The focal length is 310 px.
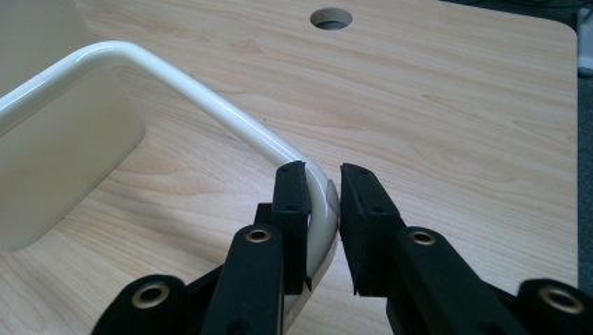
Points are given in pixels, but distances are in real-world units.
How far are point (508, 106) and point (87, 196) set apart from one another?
14.10 inches

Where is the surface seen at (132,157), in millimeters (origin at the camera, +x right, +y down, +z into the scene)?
(-138, -9, 254)

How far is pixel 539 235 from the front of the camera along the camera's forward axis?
7.85 inches

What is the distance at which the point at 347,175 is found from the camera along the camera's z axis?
9.3 centimetres

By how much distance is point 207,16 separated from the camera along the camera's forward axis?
1.236ft

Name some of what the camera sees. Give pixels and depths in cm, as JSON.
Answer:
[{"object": "bin", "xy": [56, 173], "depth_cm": 20.5}]

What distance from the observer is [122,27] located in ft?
1.223

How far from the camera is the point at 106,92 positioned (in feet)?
0.714

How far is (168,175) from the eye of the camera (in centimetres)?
24.2

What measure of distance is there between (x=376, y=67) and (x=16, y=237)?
0.322m

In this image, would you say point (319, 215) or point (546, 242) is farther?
point (546, 242)

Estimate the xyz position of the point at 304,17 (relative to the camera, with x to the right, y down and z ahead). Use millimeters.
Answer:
(10, -180, 363)

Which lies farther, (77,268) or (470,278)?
(77,268)

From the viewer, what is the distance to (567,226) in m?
0.202

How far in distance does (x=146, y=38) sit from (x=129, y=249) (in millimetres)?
262

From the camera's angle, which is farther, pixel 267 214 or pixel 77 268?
pixel 77 268

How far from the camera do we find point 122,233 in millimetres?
216
